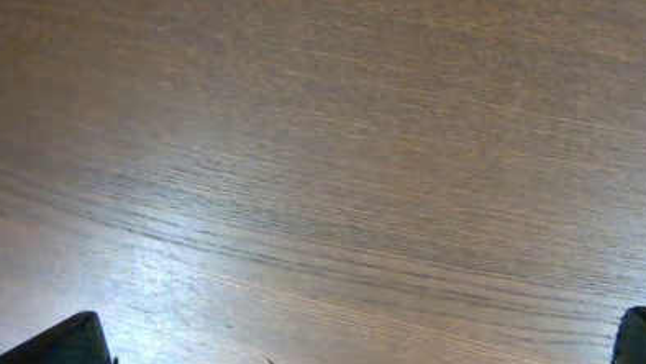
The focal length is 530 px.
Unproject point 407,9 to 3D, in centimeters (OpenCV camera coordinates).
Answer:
(3.6, -7.3, 22.0)

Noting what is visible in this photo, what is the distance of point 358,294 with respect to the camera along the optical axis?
11.16 inches

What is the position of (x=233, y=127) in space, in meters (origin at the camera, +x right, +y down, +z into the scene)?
(-0.044, -0.028, 0.268)

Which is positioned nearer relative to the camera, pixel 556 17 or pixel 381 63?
pixel 556 17

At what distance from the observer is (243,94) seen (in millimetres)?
259

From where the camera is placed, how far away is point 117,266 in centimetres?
32.7

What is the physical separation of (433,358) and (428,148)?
118 mm

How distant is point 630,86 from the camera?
204mm

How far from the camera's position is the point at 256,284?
301 mm

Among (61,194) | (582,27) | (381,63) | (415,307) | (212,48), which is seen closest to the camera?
(582,27)

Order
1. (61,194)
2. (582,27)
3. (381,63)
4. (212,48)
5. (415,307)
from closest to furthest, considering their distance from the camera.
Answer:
(582,27) < (381,63) < (212,48) < (415,307) < (61,194)

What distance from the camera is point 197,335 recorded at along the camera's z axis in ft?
1.080

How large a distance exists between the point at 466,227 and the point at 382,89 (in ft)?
0.251

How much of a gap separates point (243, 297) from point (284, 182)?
7.8 cm

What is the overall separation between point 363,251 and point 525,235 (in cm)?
8.0

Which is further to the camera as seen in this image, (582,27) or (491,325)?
(491,325)

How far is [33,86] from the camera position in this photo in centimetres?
29.5

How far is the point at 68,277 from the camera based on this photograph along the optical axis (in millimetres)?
343

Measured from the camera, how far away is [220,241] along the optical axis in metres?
0.298

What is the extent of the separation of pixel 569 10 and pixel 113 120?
0.228 m

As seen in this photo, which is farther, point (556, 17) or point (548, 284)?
point (548, 284)

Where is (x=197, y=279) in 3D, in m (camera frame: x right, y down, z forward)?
(-0.070, 0.055, 0.313)

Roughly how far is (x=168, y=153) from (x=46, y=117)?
0.242 feet
